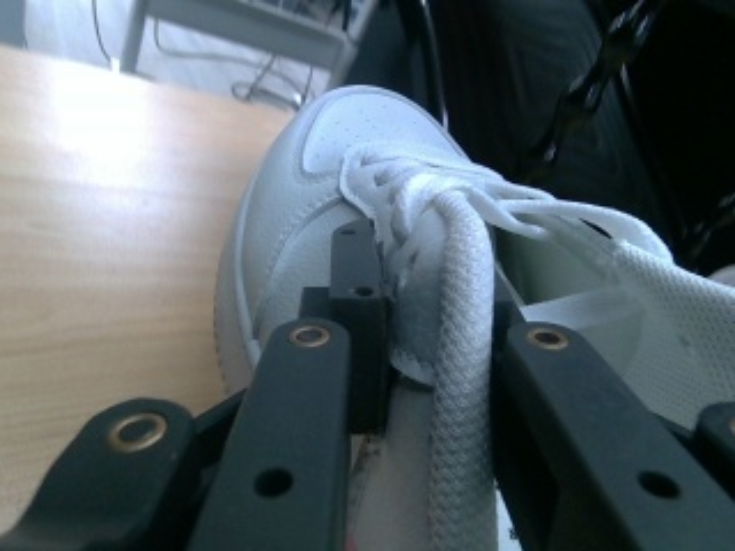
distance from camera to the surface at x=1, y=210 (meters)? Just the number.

0.251

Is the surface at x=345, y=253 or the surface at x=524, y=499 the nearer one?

surface at x=524, y=499

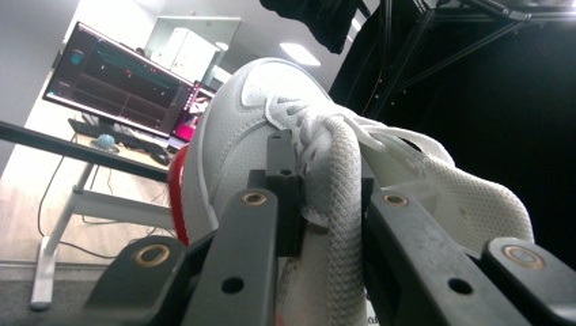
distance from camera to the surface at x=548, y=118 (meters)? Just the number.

1.050

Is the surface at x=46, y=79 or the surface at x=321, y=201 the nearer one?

surface at x=321, y=201

